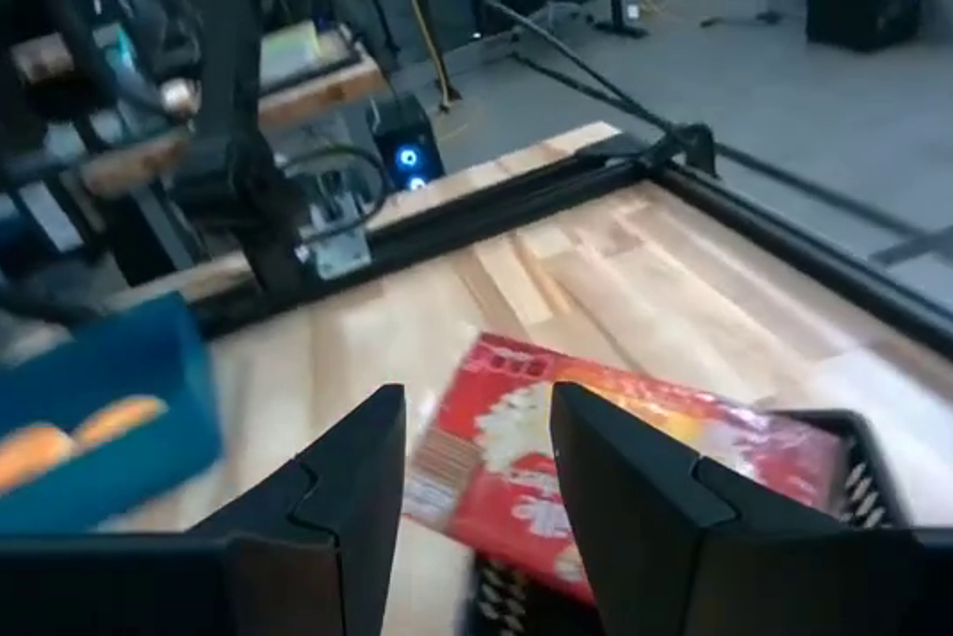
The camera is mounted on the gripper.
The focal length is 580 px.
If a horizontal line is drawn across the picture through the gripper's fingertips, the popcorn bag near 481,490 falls below it.
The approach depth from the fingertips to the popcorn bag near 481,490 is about 10 centimetres.
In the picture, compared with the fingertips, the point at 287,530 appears lower.
